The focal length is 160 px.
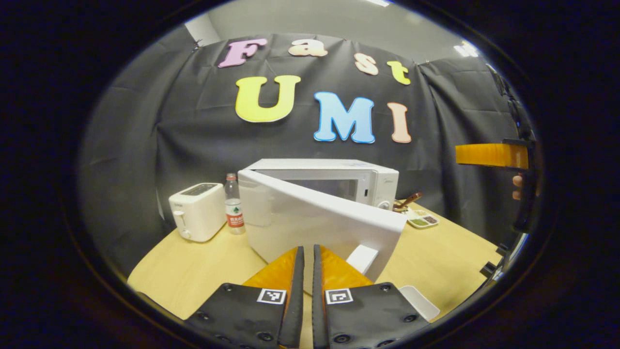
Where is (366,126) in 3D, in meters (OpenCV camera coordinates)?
(0.327, -0.331, 0.804)

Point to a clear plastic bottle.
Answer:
(234,203)

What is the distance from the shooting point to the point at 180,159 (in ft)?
2.028

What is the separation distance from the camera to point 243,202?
333 mm

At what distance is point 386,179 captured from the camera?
40.3 centimetres

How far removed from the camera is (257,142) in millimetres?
710

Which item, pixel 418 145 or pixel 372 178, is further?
pixel 418 145

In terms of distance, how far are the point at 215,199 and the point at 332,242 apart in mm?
506

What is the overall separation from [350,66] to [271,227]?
1.083m

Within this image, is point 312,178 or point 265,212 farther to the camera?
point 312,178

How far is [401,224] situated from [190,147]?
2.946ft

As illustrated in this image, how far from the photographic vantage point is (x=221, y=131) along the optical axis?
2.138 feet

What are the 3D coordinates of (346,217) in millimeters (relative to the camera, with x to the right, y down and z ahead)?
(35, 44, 140)

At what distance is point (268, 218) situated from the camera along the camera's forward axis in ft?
0.806

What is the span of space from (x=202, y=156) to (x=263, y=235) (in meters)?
0.634

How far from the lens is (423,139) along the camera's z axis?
873 mm

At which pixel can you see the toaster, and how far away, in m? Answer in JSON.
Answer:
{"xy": [197, 211], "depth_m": 0.379}

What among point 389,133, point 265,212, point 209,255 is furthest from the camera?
point 389,133

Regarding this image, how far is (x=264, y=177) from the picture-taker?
0.874 feet
